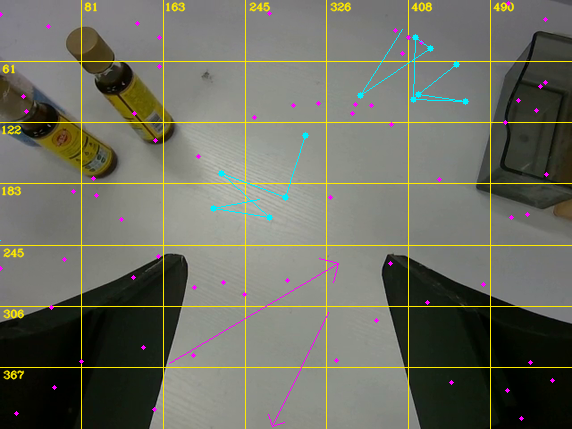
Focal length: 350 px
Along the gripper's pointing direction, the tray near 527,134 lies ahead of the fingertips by 9 inches.
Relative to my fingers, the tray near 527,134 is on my right.
